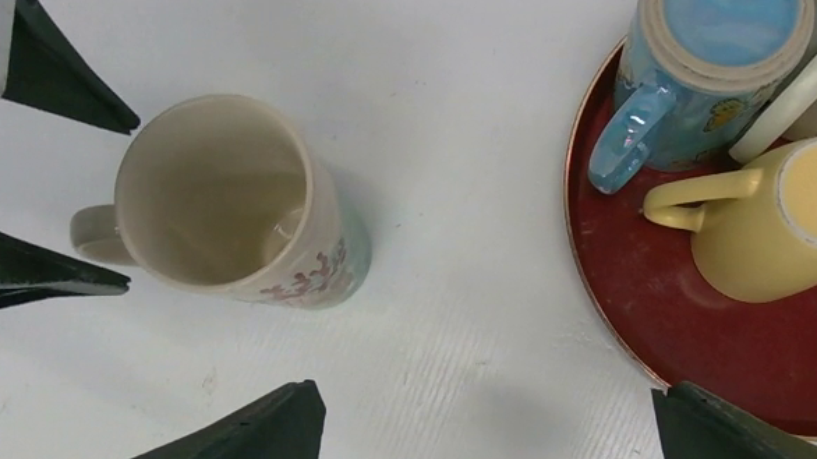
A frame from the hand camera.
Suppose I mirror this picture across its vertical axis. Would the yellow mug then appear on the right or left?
left

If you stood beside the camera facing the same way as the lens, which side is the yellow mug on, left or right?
right

